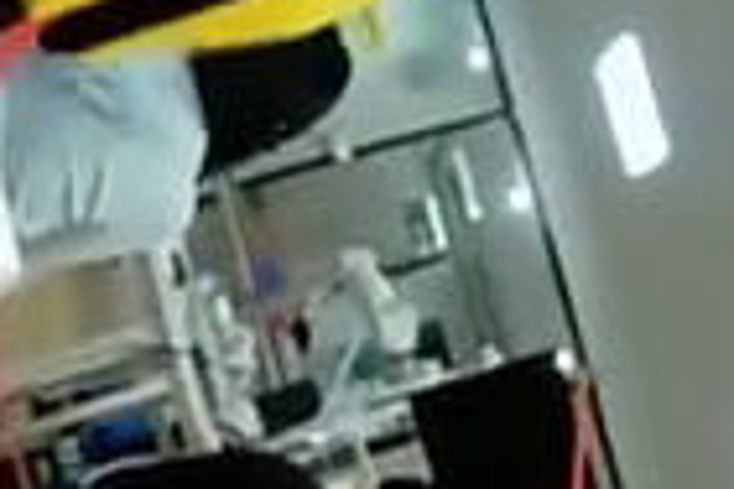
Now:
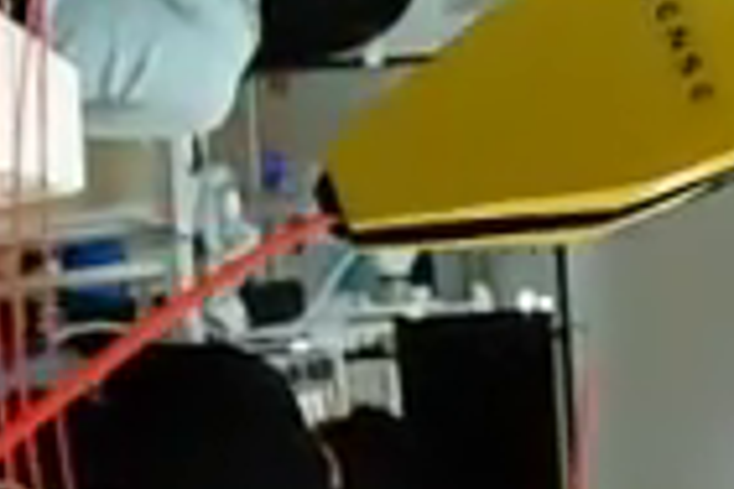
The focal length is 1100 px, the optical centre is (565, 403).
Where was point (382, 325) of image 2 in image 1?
[399, 404]
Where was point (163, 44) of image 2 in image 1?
[114, 159]
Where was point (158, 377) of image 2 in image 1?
[178, 487]
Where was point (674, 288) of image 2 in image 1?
[675, 305]
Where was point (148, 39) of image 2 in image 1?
[97, 157]
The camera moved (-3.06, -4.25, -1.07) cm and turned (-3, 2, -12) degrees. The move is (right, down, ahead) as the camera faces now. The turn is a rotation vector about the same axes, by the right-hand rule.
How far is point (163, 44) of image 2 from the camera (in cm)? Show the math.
Match in image 1: (114, 159)
Lens distortion: too large to triangulate
Depth by eye ≈ 125.3 cm
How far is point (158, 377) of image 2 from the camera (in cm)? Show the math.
Match in image 1: (178, 487)
Lens distortion: too large to triangulate
Depth by eye ≈ 147.9 cm
